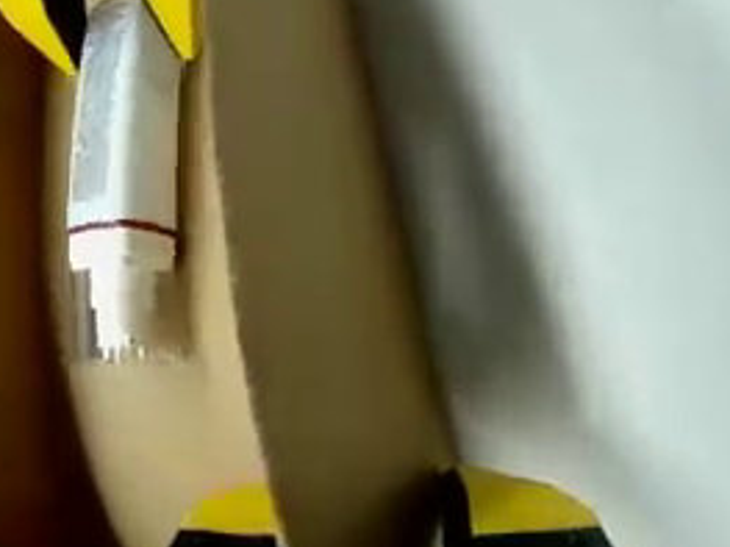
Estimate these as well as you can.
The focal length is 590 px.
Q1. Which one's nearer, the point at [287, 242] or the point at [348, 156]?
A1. Depth-wise, of the point at [287, 242] and the point at [348, 156], the nearer is the point at [287, 242].

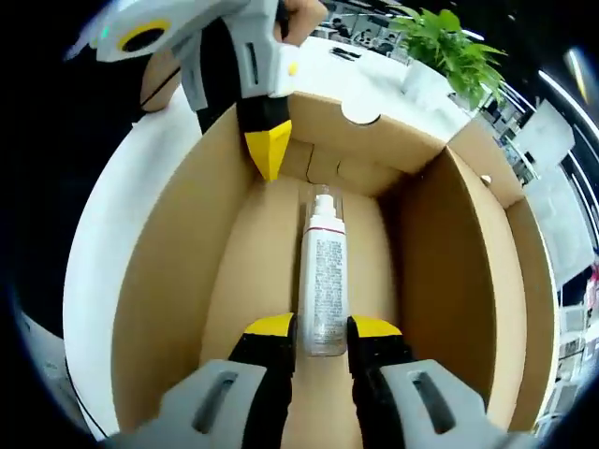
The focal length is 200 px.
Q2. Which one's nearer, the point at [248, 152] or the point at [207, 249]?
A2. Depth-wise, of the point at [248, 152] and the point at [207, 249], the nearer is the point at [207, 249].

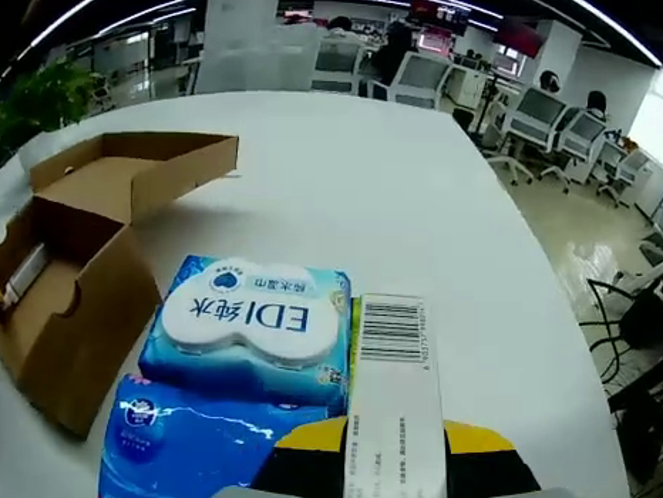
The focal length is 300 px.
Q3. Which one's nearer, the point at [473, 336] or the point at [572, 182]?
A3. Depth-wise, of the point at [473, 336] and the point at [572, 182], the nearer is the point at [473, 336].

